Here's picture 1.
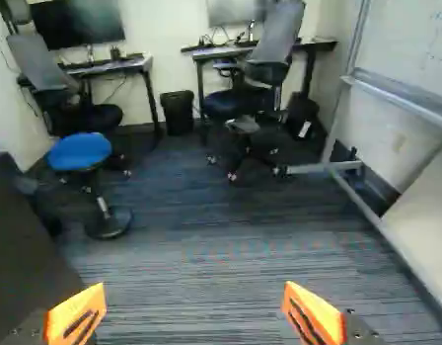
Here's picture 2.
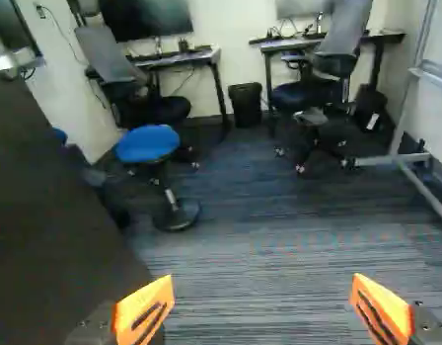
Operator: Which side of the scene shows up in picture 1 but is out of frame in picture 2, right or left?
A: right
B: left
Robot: A: right
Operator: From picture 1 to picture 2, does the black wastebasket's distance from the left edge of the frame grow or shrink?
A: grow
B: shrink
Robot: A: grow
